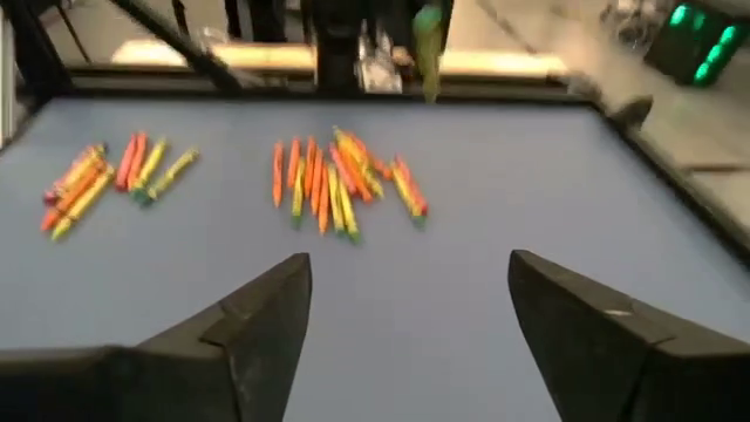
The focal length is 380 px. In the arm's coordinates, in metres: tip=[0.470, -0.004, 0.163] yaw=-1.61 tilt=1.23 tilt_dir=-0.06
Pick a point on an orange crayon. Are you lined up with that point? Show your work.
Orange crayon: pixel (295, 141)
Where the gripper would land if it went straight down: below the picture
Gap right in the picture ~ -0.092 m
Gap up in the picture ~ 0.306 m
Picture right, in the arm's axes = (cos(yaw), sin(yaw)) = (cos(-1.61), sin(-1.61)) = (-0.039, -0.999)
Picture up, in the arm's axes = (-sin(yaw), cos(yaw)) = (0.999, -0.039)
Move = gap right * picture right + gap up * picture up = -0.092 * (-0.039, -0.999) + 0.306 * (0.999, -0.039) = (0.309, 0.080) m
Goal = tip + move = (0.470, -0.004) + (0.309, 0.080) = (0.779, 0.076) m
Length of the move = sqrt(0.309**2 + 0.080**2) = 0.319 m
Lined up (within 0.02 m)? 0.319 >= 0.02, so no
